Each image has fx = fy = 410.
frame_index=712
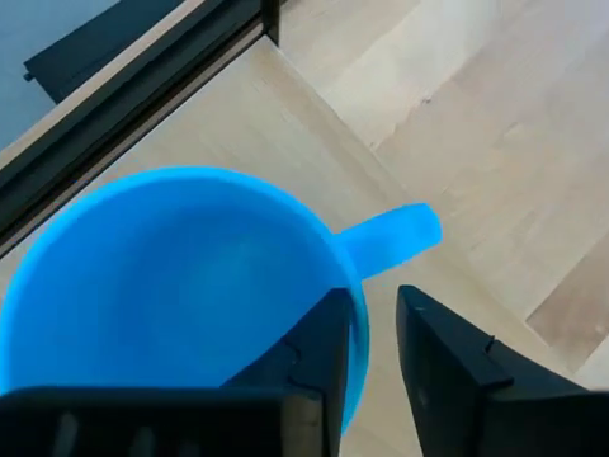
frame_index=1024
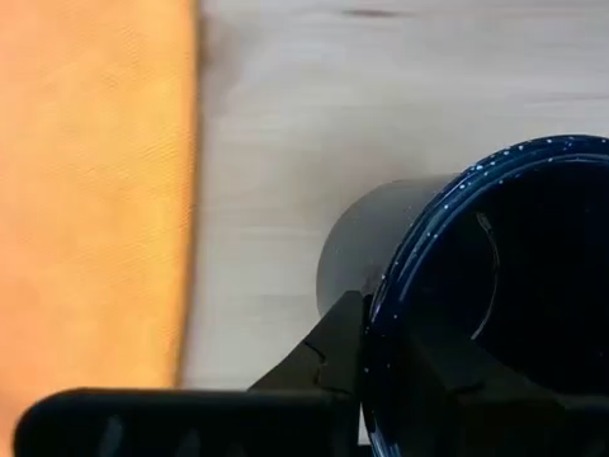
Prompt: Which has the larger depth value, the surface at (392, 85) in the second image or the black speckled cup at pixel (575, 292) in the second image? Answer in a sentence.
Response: Of the surface at (392, 85) in the second image and the black speckled cup at pixel (575, 292) in the second image, the camera is farther from the surface at (392, 85) in the second image.

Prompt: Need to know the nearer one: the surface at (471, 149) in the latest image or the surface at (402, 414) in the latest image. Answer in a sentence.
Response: Of the surface at (471, 149) in the latest image and the surface at (402, 414) in the latest image, the one in front from the camera's view is the surface at (402, 414) in the latest image.

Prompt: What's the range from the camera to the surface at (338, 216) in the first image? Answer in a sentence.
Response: The surface at (338, 216) in the first image sits 19.8 cm from the camera.

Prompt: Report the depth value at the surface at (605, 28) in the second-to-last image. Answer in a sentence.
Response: From where the picture was taken, the surface at (605, 28) in the second-to-last image is about 27.1 cm away.

